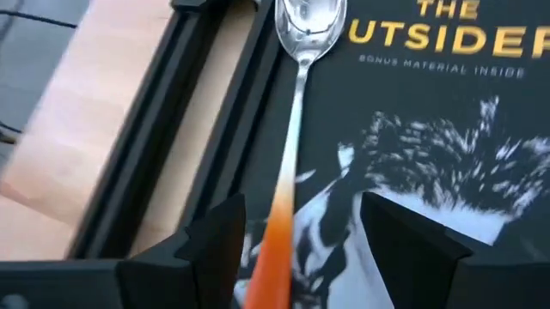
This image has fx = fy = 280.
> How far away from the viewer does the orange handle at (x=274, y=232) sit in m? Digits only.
0.112
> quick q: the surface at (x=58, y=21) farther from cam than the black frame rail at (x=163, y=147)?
Yes.
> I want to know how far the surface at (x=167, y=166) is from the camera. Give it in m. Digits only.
0.133
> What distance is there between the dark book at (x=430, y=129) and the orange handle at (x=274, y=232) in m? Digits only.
0.073
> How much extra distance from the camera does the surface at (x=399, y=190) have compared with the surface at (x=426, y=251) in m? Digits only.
0.037
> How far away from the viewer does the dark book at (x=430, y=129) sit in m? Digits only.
0.107
